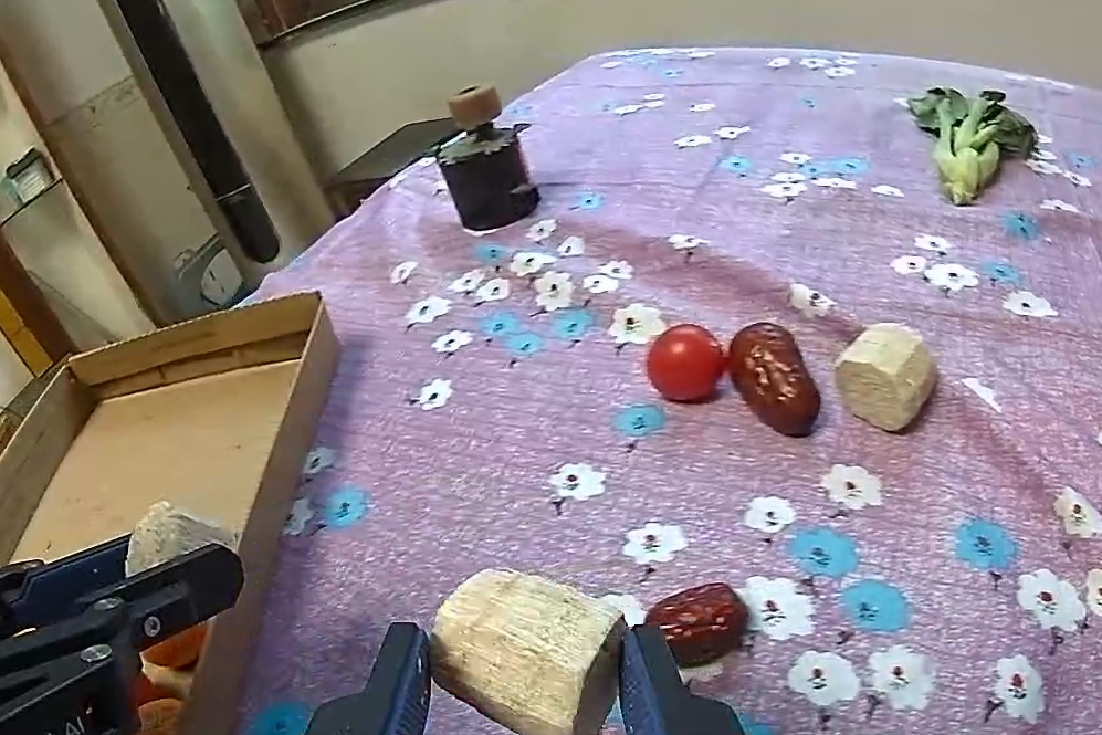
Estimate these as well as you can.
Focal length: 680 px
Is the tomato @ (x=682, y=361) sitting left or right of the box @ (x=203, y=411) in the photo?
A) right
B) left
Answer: A) right
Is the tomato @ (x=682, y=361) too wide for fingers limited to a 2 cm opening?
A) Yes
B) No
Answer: A) Yes
